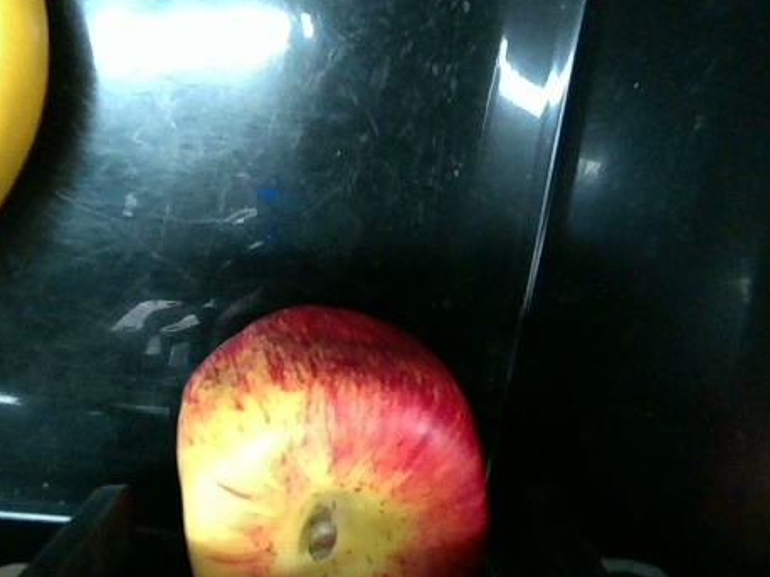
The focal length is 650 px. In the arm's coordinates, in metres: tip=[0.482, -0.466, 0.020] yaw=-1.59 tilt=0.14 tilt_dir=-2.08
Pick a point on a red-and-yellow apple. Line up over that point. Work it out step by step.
Red-and-yellow apple: at (333, 487)
Going straight down, the gripper lands at: (329, 497)
Error right in the image ≈ 0.000 m
Error up in the image ≈ 0.023 m
Image right, in the arm's axes = (cos(yaw), sin(yaw)) = (cos(-1.59), sin(-1.59)) = (-0.019, -1.000)
Image up, in the arm's axes = (-sin(yaw), cos(yaw)) = (1.000, -0.019)
Move = error right × image right + error up × image up = 0.000 × (-0.019, -1.000) + 0.023 × (1.000, -0.019) = (0.023, 0.000) m
Target = tip + move = (0.482, -0.466) + (0.023, 0.000) = (0.505, -0.466) m
Distance to move = √(0.023² + 0.000²) = 0.023 m
Lined up already (within 0.02 m)? 0.023 ≥ 0.02, so no
